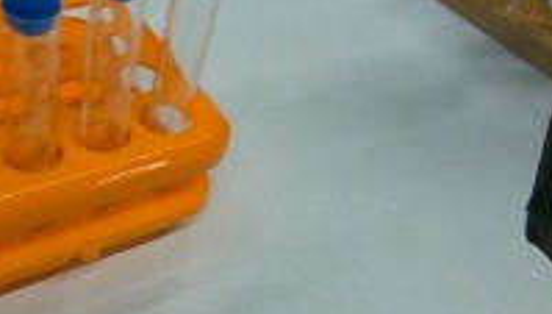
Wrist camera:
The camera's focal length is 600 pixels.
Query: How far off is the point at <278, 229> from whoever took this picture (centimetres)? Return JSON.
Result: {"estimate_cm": 24.0}
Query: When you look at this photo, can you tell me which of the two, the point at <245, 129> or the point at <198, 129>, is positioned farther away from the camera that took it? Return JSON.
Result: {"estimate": "point at <245, 129>"}
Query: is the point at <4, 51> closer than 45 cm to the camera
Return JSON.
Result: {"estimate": true}
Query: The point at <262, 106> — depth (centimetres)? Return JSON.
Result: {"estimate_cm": 29.2}
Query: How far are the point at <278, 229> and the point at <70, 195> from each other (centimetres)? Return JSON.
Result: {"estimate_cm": 9.3}
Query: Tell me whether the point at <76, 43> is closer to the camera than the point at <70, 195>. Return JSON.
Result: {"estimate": false}
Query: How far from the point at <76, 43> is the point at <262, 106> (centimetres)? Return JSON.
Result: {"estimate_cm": 10.4}
